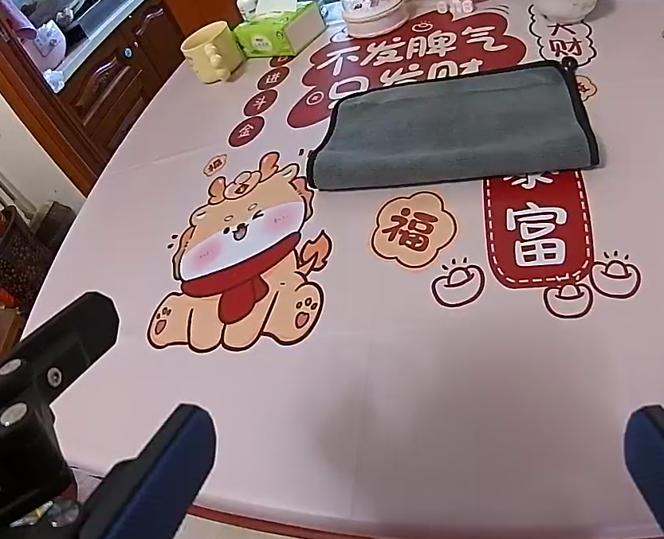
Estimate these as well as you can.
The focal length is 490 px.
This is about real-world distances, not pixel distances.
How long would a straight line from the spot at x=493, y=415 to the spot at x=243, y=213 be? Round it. 0.37 m
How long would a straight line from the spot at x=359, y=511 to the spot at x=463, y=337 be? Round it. 0.16 m
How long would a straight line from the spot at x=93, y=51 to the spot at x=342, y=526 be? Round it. 1.82 m
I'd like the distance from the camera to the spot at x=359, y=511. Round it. 0.32 m
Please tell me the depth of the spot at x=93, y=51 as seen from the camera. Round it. 1.54 m
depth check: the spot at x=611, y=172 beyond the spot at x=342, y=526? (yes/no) Yes
